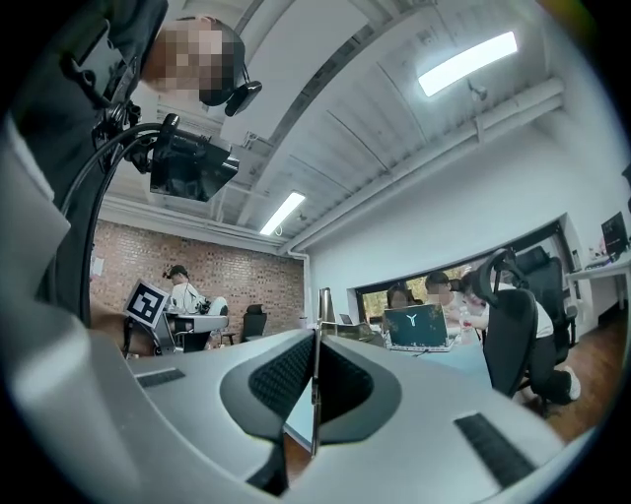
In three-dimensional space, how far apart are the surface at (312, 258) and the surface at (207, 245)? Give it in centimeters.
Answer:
219.2
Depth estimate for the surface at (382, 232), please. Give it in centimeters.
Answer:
219.3
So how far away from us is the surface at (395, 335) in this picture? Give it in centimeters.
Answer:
75.9
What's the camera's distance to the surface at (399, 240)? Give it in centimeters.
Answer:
196.8
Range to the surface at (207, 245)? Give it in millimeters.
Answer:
2460
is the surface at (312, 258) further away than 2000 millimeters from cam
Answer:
yes
